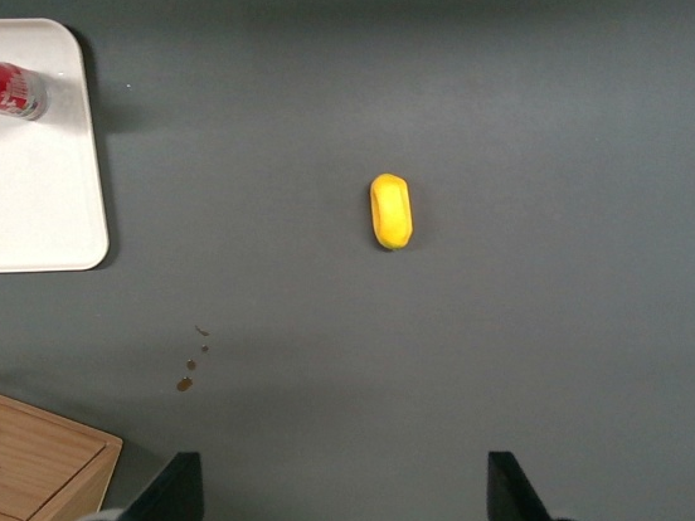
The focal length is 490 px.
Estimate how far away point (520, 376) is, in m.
0.61
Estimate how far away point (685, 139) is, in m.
0.56
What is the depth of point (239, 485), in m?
0.63
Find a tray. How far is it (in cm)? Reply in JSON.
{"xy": [32, 200], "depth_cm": 53.9}
